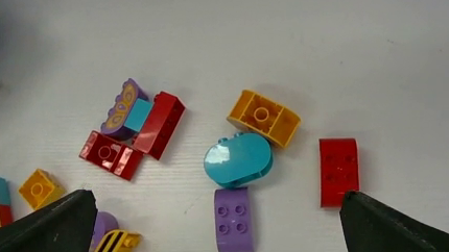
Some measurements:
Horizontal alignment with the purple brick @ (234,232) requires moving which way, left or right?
right
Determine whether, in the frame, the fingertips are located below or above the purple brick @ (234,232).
above
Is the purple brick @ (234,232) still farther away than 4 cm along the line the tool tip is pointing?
yes
